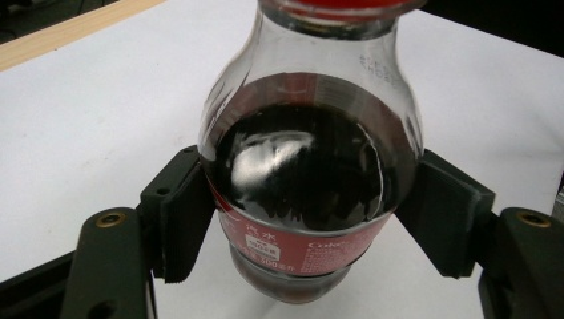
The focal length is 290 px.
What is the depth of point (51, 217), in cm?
21.1
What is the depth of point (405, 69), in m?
0.331
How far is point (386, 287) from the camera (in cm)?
19.1
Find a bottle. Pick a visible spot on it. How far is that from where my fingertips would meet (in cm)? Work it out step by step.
Where the fingertips would meet: at (306, 178), depth ≈ 11.4 cm
Bottle: at (310, 141), depth ≈ 7.1 cm
Forward = object depth - fingertip depth = 7.1 - 11.4 = -4.3 cm
Right of the fingertips ≈ -0.3 cm
Down from the fingertips ≈ -1.2 cm
Distance = sqrt(forward^2 + right^2 + down^2) = sqrt((-4.3)^2 + (-0.3)^2 + (-1.2)^2) = 4.5 cm
